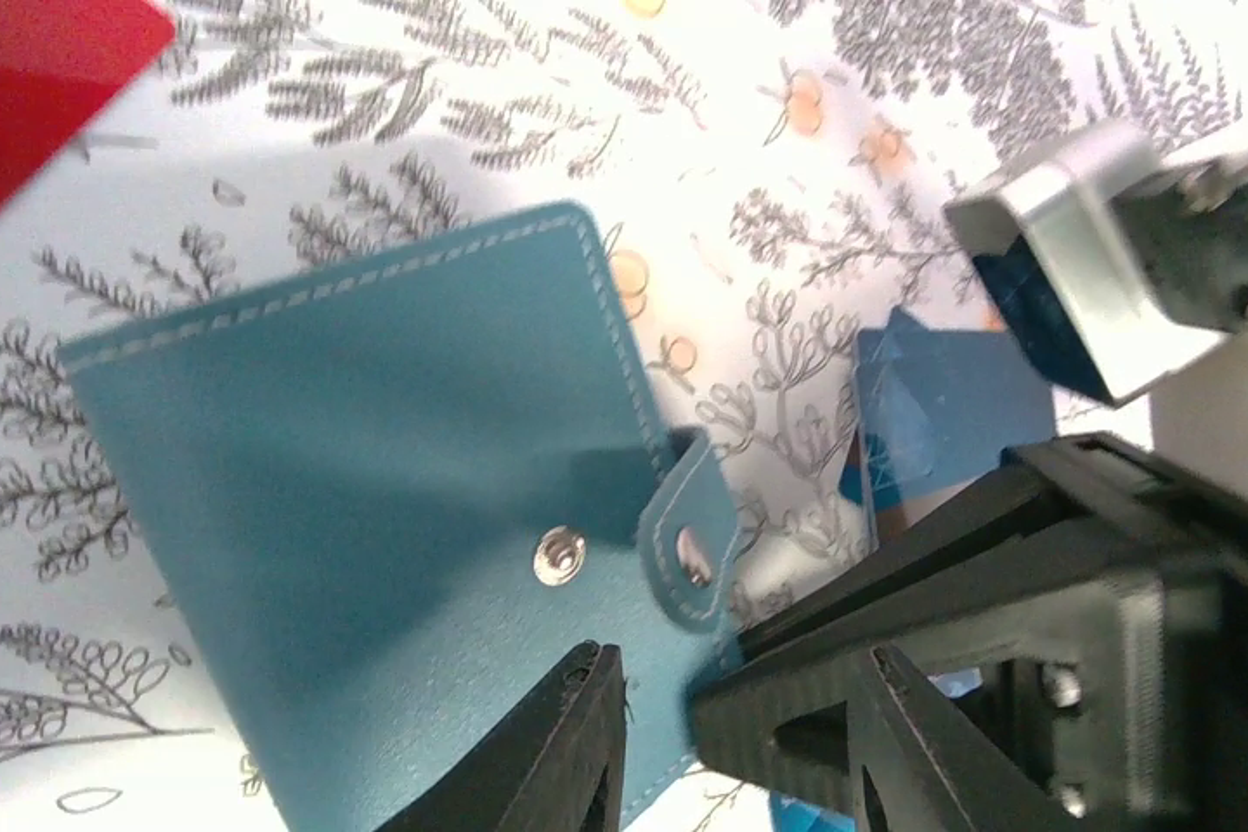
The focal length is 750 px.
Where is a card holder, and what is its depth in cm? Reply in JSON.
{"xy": [429, 510], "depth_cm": 10.4}
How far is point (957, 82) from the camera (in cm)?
21.6
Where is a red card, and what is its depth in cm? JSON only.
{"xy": [71, 47], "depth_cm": 10.3}
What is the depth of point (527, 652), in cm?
11.4
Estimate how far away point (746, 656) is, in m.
0.145
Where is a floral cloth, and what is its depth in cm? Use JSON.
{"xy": [767, 130], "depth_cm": 17.5}
